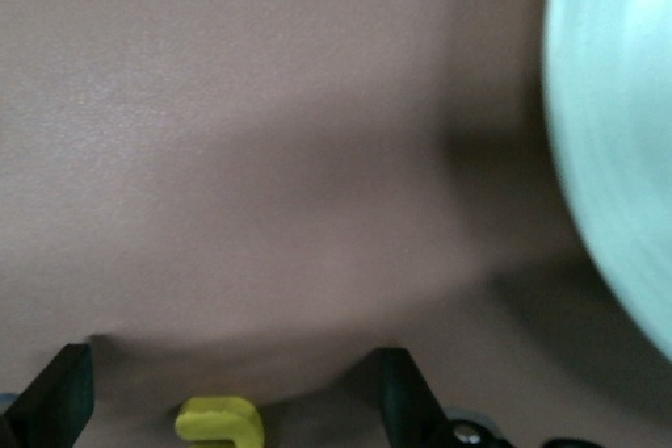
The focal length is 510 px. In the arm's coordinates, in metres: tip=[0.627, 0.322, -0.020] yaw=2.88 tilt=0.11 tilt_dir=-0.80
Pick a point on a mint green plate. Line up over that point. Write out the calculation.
Mint green plate: at (618, 3)
Going straight down, the gripper lands at: (240, 360)
Offset right in the image ≈ 0.098 m
Offset up in the image ≈ 0.102 m
Image right, in the arm's axes = (cos(yaw), sin(yaw)) = (cos(2.88), sin(2.88)) = (-0.966, 0.259)
Image up, in the arm's axes = (-sin(yaw), cos(yaw)) = (-0.259, -0.966)
Move = offset right × image right + offset up × image up = 0.098 × (-0.966, 0.259) + 0.102 × (-0.259, -0.966) = (-0.121, -0.073) m
New position = tip + move = (0.627, 0.322) + (-0.121, -0.073) = (0.506, 0.249) m
Distance to move = √((-0.121)² + (-0.073)²) = 0.141 m
Lined up before moving (within 0.02 m)? 0.141 ≥ 0.02, so no
